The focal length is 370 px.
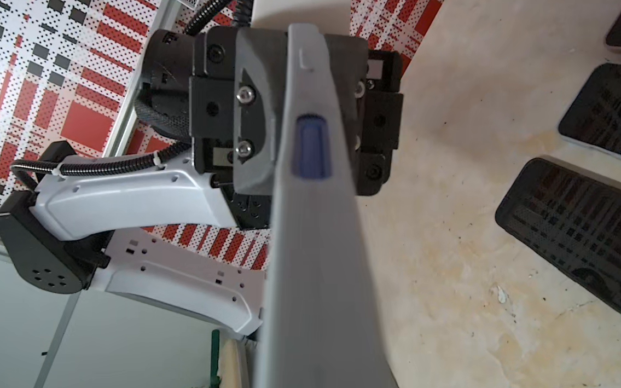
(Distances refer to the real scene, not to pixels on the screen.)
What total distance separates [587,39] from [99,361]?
106.9 centimetres

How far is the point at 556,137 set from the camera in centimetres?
36.3

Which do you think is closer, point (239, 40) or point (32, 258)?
point (239, 40)

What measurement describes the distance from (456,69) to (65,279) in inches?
21.73

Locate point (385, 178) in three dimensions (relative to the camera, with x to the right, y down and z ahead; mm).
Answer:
(38, -8, 185)

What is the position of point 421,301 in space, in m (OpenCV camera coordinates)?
(0.131, 0.118, 0.447)

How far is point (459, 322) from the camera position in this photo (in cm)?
39.0

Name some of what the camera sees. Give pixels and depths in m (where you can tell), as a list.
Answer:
- blue side button [311,144]
- black phone [596,232]: 0.294 m

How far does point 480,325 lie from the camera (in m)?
0.367

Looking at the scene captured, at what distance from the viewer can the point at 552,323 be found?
0.311m

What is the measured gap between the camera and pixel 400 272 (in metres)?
0.496

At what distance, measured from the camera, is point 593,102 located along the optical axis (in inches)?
13.00

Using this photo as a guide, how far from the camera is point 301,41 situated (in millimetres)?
113

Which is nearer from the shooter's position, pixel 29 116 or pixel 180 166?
pixel 180 166

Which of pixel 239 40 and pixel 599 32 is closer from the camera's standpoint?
pixel 239 40

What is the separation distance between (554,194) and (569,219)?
0.091ft

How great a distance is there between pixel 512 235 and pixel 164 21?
0.595 metres

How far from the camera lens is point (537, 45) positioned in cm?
42.0
